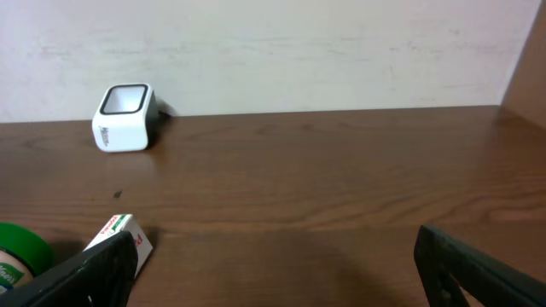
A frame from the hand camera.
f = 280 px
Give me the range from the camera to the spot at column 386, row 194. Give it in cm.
37.0
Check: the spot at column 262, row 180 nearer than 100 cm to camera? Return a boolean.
True
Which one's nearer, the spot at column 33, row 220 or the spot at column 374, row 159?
spot at column 33, row 220
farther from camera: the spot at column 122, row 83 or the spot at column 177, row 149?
spot at column 122, row 83
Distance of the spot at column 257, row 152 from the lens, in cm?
47.5
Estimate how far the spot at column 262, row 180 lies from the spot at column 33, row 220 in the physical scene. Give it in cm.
29.4
